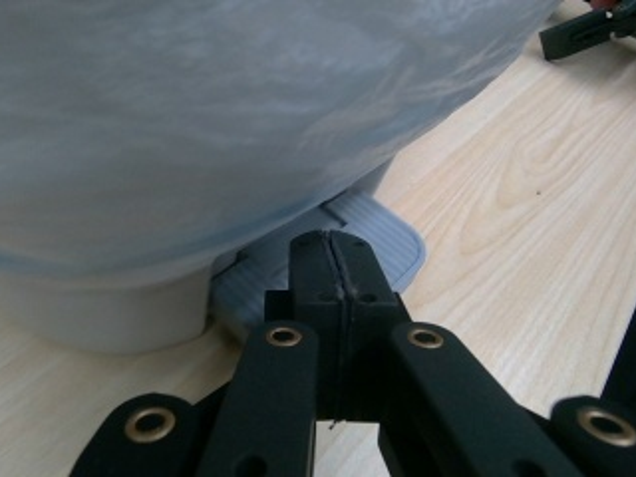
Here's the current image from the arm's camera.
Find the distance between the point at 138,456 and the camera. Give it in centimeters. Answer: about 4.8 centimeters
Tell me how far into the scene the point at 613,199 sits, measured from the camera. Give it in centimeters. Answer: about 24.8 centimeters
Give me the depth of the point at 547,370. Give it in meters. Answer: about 0.169 meters
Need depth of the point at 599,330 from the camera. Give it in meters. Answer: about 0.187 meters
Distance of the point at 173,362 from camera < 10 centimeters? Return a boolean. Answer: false
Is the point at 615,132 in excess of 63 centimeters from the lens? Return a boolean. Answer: false
